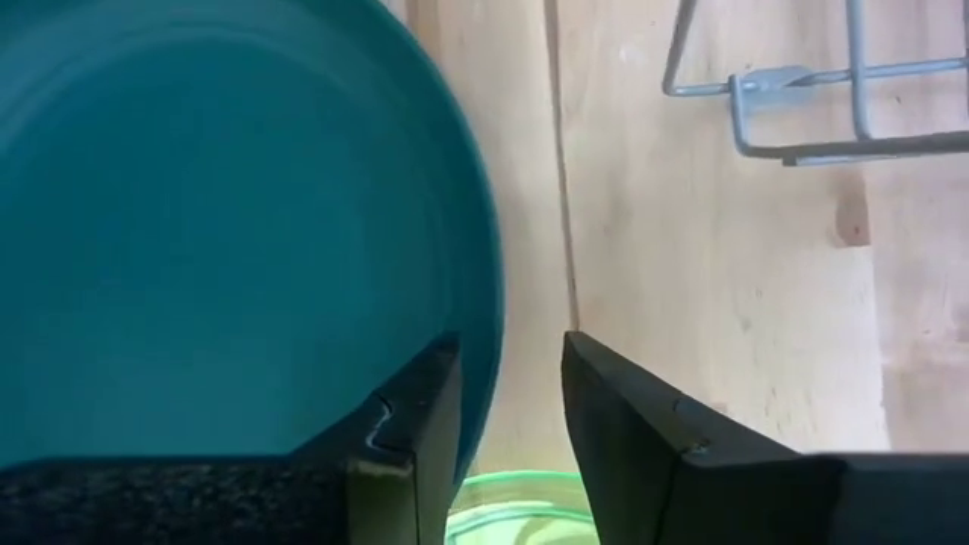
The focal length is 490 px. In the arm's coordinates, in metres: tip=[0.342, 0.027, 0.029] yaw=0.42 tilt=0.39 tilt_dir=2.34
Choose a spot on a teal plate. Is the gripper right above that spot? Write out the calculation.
Teal plate: at (250, 233)
Where the gripper would land: (536, 334)
Gap right in the image ≈ -0.085 m
Gap up in the image ≈ 0.029 m
Image right, in the arm's axes = (cos(yaw), sin(yaw)) = (cos(0.42), sin(0.42)) = (0.913, 0.408)
Image up, in the arm's axes = (-sin(yaw), cos(yaw)) = (-0.408, 0.913)
Move = gap right · image right + gap up · image up = -0.085 · (0.913, 0.408) + 0.029 · (-0.408, 0.913) = (-0.089, -0.008) m
New position = tip + move = (0.342, 0.027) + (-0.089, -0.008) = (0.253, 0.019) m
Distance to move = √((-0.089)² + (-0.008)²) = 0.089 m
Lined up (within 0.02 m)? 0.089 ≥ 0.02, so no
